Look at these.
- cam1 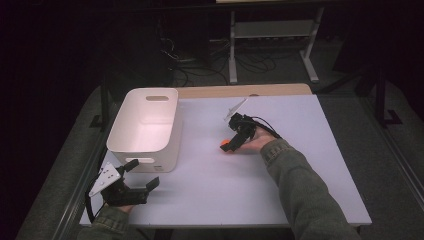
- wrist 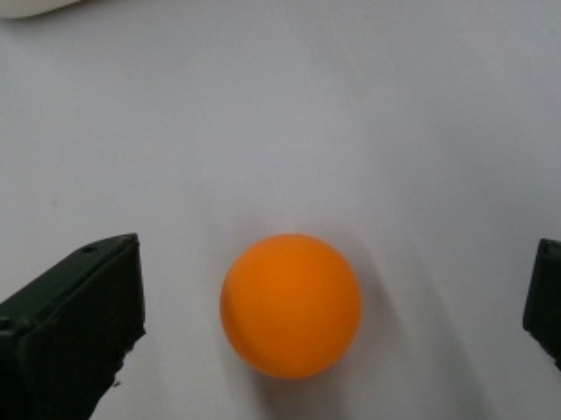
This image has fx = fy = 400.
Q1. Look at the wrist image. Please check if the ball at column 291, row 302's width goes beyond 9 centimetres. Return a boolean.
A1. False

